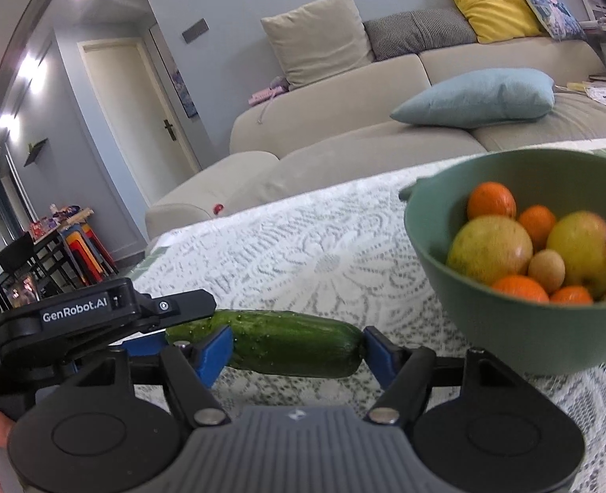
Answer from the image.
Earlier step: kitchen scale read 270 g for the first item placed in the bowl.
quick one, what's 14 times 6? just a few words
It's 84
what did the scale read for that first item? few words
270 g
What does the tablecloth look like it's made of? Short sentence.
It seems to be made of white lace fabric.
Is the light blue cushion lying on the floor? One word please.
No
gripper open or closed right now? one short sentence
The gripper is open, with its jaws apart around the cucumber.
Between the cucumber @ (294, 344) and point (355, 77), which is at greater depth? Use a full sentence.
Out of the cucumber @ (294, 344) and point (355, 77), the one further from the camera is point (355, 77).
